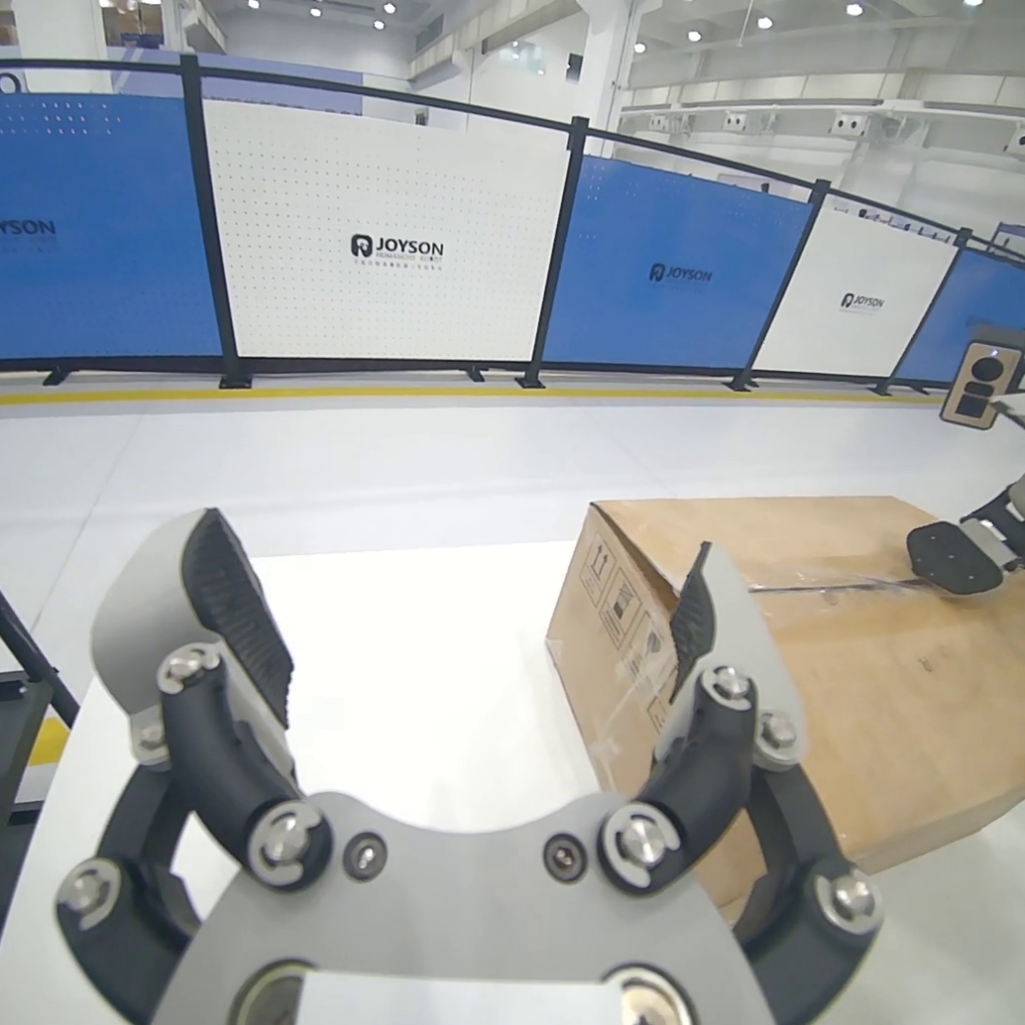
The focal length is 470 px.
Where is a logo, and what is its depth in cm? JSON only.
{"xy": [396, 252], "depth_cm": 207.3}
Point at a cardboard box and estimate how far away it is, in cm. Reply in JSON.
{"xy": [946, 710], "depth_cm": 22.6}
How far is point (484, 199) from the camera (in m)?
2.038
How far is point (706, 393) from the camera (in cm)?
288.1
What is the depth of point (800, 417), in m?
2.750
